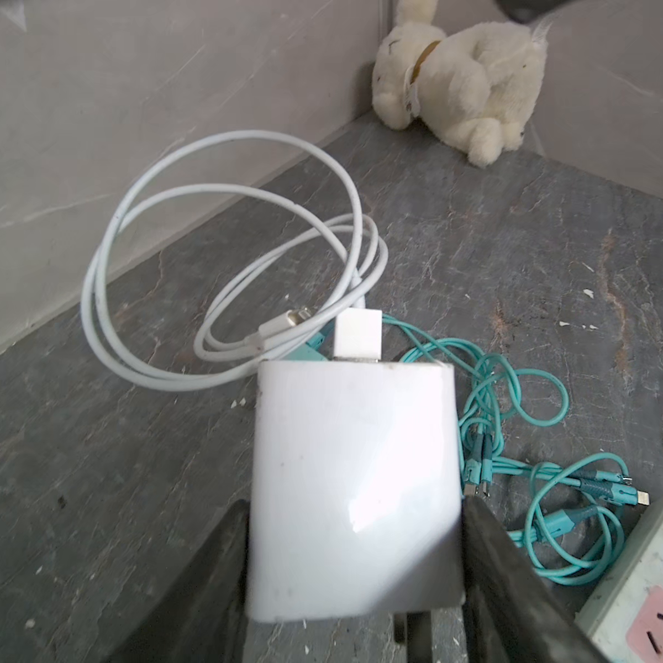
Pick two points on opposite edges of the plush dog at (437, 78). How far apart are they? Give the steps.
Actual span ≈ 21.8 cm
Endpoints: (375, 64), (536, 102)
Span in pixels = √((536 - 375)² + (102 - 64)²) = 165 px
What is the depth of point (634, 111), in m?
0.449
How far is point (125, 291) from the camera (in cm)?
38.1
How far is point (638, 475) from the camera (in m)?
0.256
